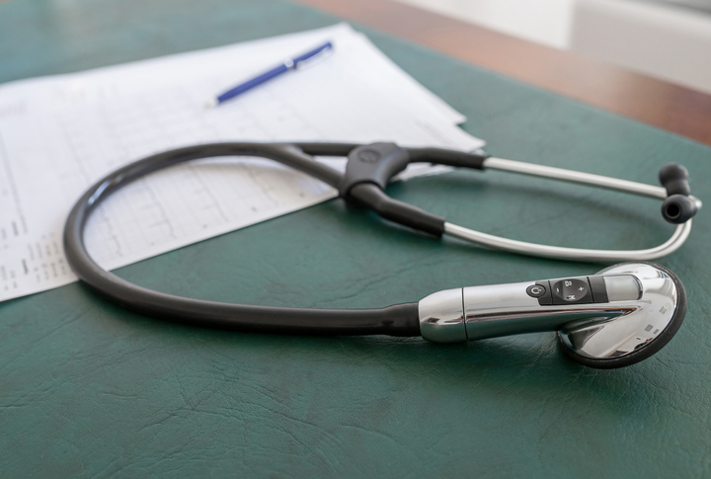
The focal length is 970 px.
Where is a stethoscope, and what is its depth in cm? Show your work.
Position in the image: (449, 316)
Edges: (64, 227), (681, 286)
Size in pixels = √((681 − 64)² + (286 − 227)²) = 620 px
Real size ≈ 30.8 cm
Distance from the camera = focal length × real size / size in pixels = 970 × 30.8 / 620 = 48.2 cm
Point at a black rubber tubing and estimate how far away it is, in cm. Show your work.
Position in the image: (221, 309)
Edges: (70, 214), (417, 306)
Size in pixels = √((417 − 70)² + (306 − 214)²) = 359 px
Real size ≈ 18.7 cm
Distance from the camera = focal length × real size / size in pixels = 970 × 18.7 / 359 = 50.5 cm
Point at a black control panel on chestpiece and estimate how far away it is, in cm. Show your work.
Position in the image: (570, 290)
Edges: (526, 292), (606, 289)
Size in pixels = √((606 − 526)² + (292 − 289)²) = 80 px
Real size ≈ 3.8 cm
Distance from the camera = focal length × real size / size in pixels = 970 × 3.8 / 80 = 46.1 cm
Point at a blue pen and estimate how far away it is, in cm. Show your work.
Position in the image: (269, 74)
Edges: (207, 106), (332, 44)
Size in pixels = √((332 − 207)² + (106 − 44)²) = 140 px
Real size ≈ 10.6 cm
Distance from the camera = focal length × real size / size in pixels = 970 × 10.6 / 140 = 73.4 cm
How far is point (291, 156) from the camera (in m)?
0.612
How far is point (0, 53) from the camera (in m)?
0.845
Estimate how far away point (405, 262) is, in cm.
54.1
